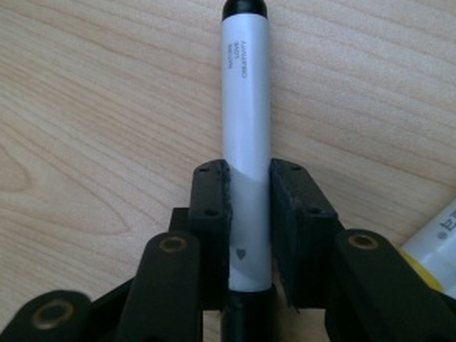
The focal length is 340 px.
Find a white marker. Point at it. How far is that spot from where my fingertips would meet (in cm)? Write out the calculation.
Where the fingertips would meet: pixel (245, 183), depth ≈ 11.2 cm
White marker: pixel (244, 27), depth ≈ 8.6 cm
Forward = object depth − fingertip depth = 8.6 − 11.2 = -2.6 cm
Right of the fingertips ≈ -0.2 cm
Down from the fingertips ≈ -4.1 cm
Straight-line distance = √(forward² + right² + down²) = √((-2.6)² + (-0.2)² + (-4.1)²) = 4.9 cm
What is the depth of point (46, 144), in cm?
12.1
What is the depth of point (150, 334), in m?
0.048
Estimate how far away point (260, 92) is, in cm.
8.6
